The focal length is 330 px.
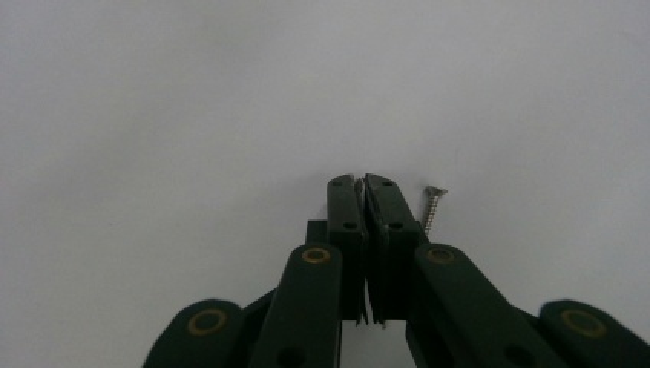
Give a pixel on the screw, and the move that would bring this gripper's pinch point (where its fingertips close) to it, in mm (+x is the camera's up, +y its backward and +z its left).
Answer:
(433, 209), offset (-1, 2, -26)

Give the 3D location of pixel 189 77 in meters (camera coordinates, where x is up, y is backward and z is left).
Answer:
(0.036, -0.113, 0.046)

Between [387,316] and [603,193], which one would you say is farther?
[603,193]

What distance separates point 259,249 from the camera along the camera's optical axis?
10.9cm

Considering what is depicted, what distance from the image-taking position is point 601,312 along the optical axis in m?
0.058

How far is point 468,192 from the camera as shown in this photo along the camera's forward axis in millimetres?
113

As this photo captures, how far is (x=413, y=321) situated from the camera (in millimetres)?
75

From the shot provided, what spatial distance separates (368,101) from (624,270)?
105mm

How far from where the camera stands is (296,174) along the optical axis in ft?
0.365

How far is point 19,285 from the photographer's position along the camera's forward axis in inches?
4.13

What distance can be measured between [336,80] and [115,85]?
75 mm

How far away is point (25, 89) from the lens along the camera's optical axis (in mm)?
111

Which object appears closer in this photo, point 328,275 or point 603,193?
point 328,275

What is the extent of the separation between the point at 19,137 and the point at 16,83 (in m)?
0.018

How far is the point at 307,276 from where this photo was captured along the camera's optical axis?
65 mm

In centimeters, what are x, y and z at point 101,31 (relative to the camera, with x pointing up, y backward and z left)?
(5.3, -11.3, 7.7)

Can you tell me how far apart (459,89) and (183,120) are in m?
0.095

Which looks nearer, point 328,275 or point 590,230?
point 328,275
